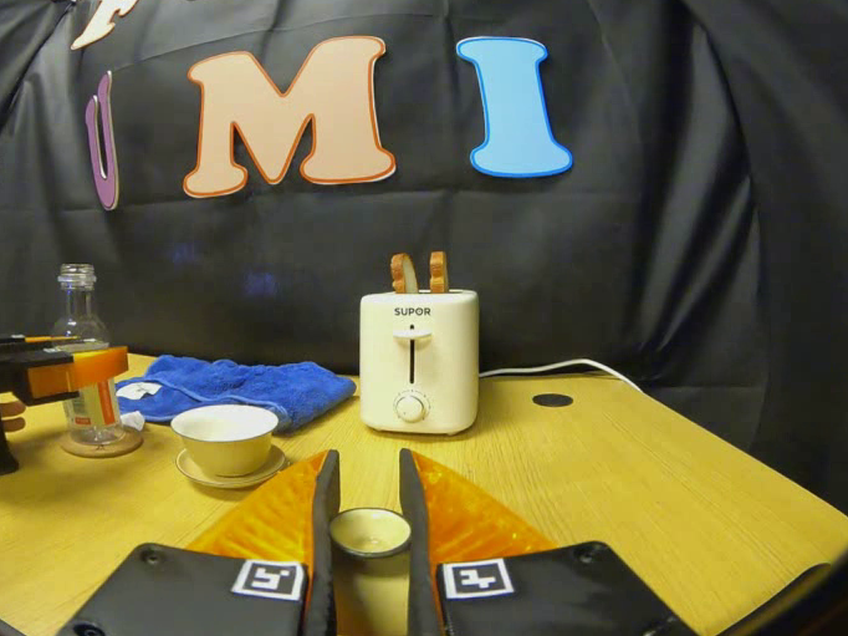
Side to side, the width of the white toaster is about 0.13 metres.
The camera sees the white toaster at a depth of 0.40 metres.
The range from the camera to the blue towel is 0.46 metres.
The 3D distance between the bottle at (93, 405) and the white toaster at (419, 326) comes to 0.35 metres.
